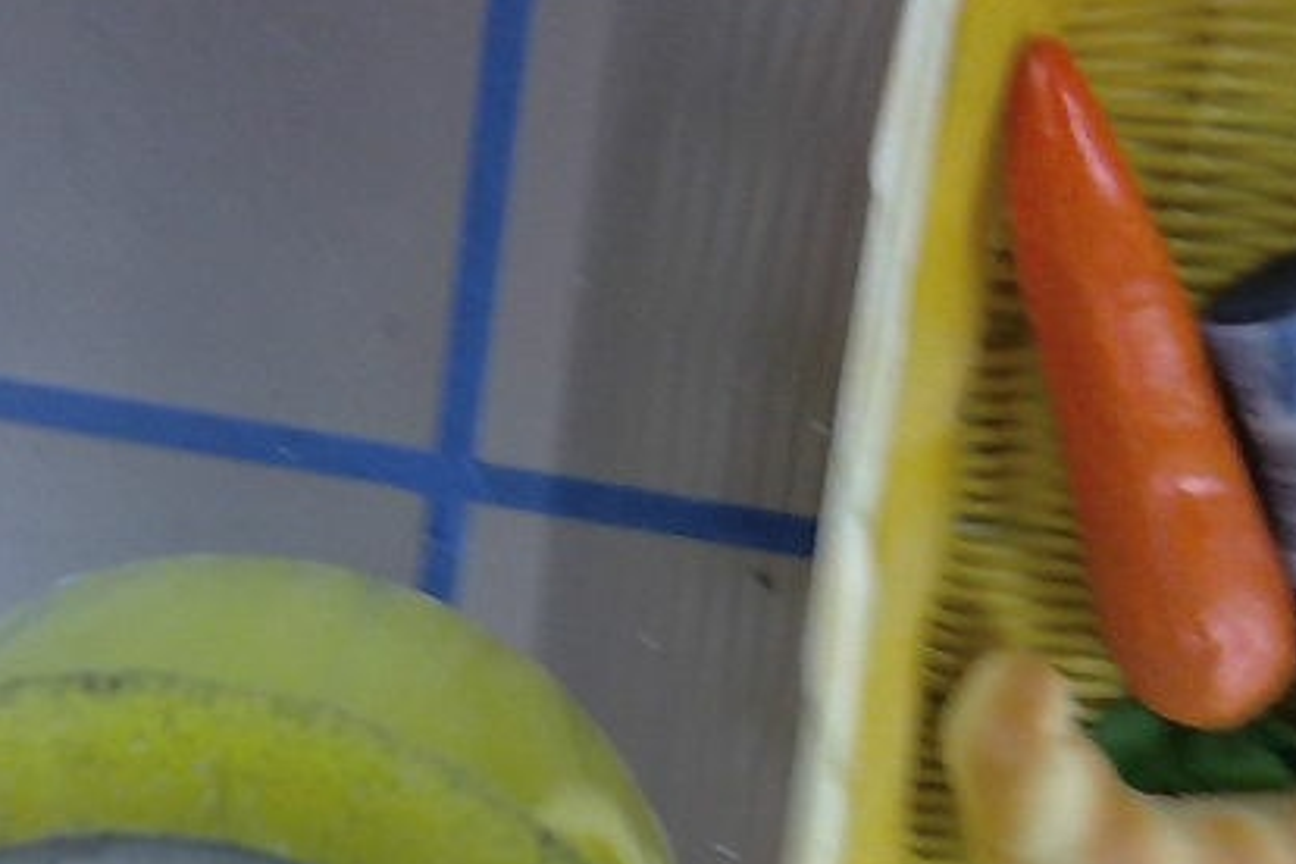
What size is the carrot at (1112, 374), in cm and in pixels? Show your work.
Physical span: about 13.9 cm
Opposite edges: (1012, 92), (1237, 723)
Span in pixels = sqrt((1237 - 1012)^2 + (723 - 92)^2) = 670 px
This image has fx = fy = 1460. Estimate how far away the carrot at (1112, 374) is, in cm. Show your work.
Depth = focal length * physical span / span in pixels = 1460 * 13.9 / 670 = 30.3 cm
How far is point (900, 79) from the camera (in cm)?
25.2
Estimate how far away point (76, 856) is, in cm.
12.5
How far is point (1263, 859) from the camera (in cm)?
32.0
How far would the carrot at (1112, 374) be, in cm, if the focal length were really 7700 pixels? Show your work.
Depth = focal length * physical span / span in pixels = 7700 * 13.9 / 670 = 159.7 cm
